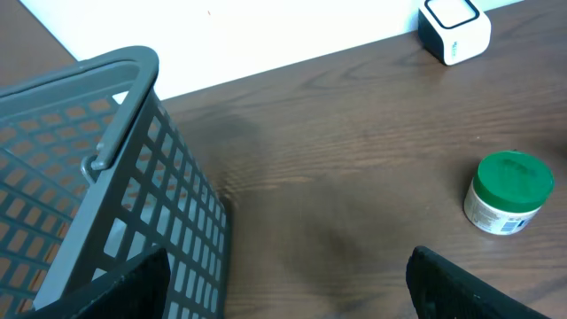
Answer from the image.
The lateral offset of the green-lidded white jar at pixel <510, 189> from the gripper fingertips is 23.3 cm right.
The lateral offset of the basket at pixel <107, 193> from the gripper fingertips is 11.2 cm left.
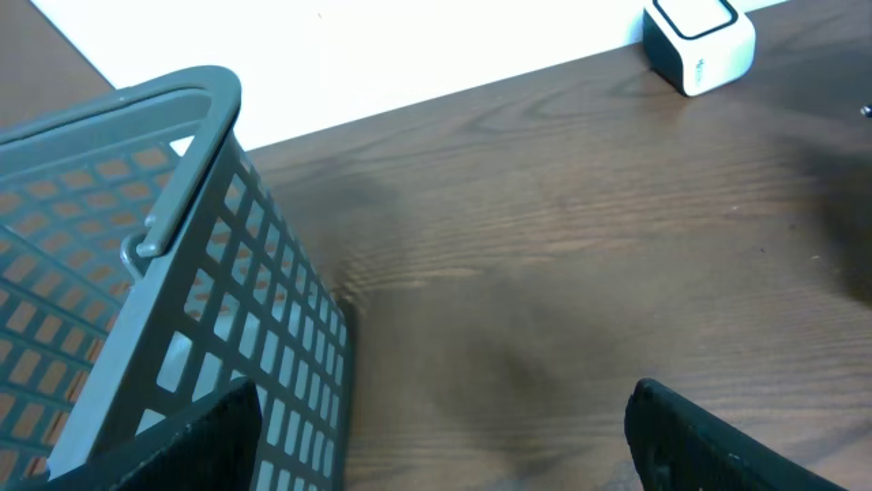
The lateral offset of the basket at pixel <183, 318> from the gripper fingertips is 11.6 cm left.
